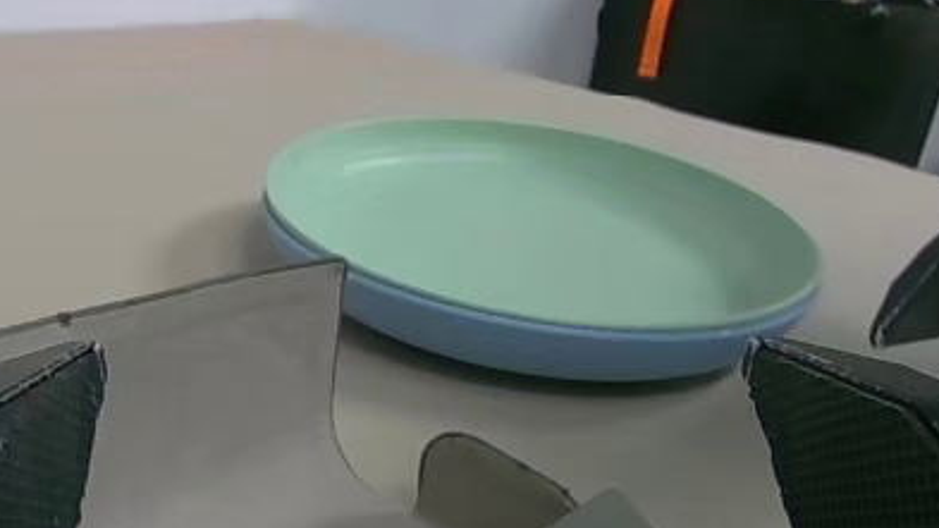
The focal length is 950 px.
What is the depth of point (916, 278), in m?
0.25
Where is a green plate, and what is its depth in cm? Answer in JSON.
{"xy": [517, 220], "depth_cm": 39.1}
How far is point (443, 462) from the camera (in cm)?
20.6
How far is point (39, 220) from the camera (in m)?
0.38
